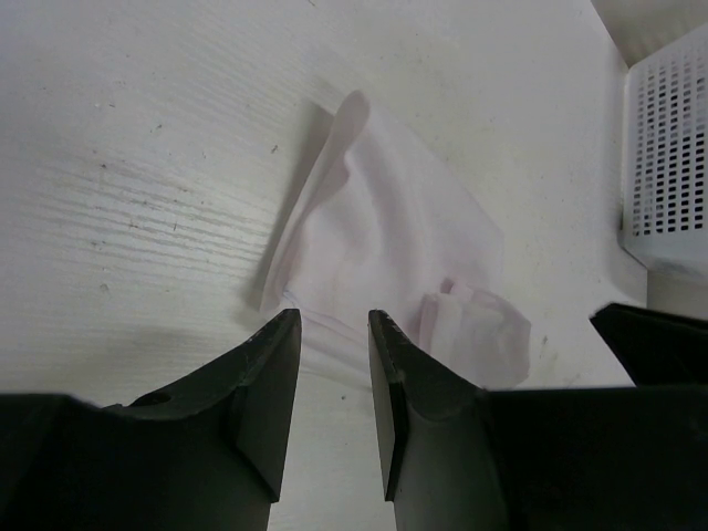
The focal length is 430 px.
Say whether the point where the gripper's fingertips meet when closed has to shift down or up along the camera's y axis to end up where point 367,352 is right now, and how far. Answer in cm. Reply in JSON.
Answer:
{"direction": "down", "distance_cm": 2.8}

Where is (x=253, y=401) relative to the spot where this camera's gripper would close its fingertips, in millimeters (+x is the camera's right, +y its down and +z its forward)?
(-14, 9, -63)

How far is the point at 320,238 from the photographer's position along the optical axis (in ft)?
0.69

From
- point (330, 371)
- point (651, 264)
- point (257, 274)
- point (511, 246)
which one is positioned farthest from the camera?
point (651, 264)

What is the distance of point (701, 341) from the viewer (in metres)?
0.20

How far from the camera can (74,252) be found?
0.15 m

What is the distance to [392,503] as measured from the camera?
8.8 centimetres

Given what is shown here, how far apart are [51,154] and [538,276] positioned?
0.39m

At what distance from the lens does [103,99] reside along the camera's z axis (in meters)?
0.16

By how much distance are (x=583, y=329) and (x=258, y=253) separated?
1.415ft

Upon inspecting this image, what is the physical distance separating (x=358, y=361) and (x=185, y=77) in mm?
162

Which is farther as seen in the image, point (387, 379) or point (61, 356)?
point (61, 356)

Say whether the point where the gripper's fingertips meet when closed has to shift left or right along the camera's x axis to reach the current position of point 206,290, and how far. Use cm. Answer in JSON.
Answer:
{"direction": "left", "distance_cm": 5.6}

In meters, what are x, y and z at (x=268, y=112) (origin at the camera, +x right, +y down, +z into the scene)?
(-0.038, -0.078, 0.210)

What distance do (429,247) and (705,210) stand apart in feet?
1.47

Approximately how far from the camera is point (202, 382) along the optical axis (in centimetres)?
8.5

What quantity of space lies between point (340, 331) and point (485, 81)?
254 millimetres

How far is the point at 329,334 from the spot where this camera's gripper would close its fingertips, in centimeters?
7.1

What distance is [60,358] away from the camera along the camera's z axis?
150 mm

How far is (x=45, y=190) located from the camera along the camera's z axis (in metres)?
0.15

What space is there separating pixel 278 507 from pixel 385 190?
0.546ft

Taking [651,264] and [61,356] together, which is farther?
[651,264]

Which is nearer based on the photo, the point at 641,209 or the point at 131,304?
the point at 131,304

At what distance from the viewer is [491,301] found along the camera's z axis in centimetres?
27.9

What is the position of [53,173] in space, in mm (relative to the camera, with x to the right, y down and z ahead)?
(-102, -34, 149)

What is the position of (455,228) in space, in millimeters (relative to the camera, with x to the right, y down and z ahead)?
(69, -27, 273)

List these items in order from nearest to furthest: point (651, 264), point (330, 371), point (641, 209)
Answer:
1. point (330, 371)
2. point (641, 209)
3. point (651, 264)
